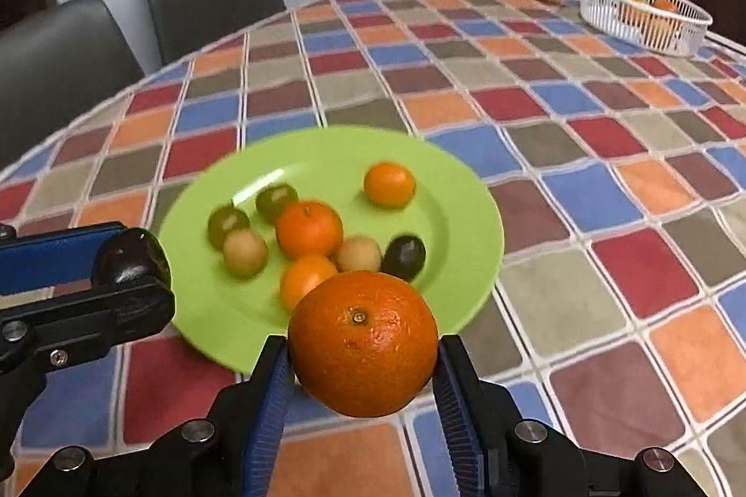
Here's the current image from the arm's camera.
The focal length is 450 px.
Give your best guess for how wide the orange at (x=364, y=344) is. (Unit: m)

Close to 0.04 m.

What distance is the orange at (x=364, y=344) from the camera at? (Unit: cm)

10 cm or so.

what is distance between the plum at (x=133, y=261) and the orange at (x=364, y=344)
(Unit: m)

Just about 0.07 m.

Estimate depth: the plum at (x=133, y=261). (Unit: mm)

Roughly 118 mm from the viewpoint.

